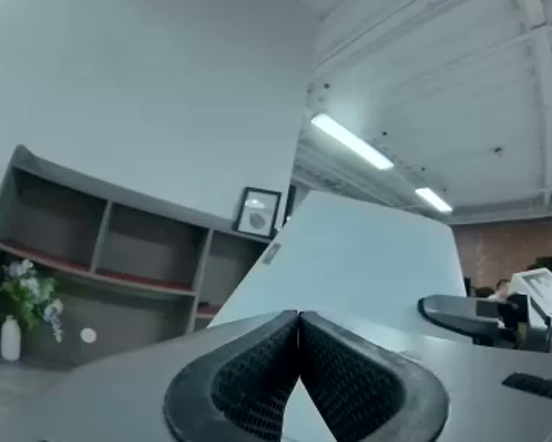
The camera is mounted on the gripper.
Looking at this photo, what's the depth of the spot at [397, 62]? 154.8 centimeters
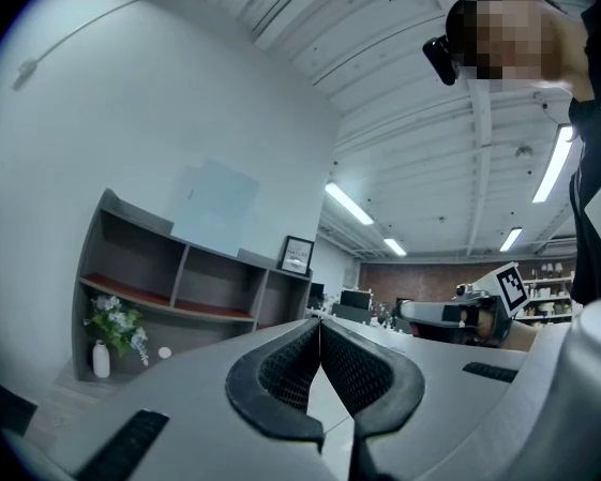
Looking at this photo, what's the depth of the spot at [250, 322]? 61.2 centimeters
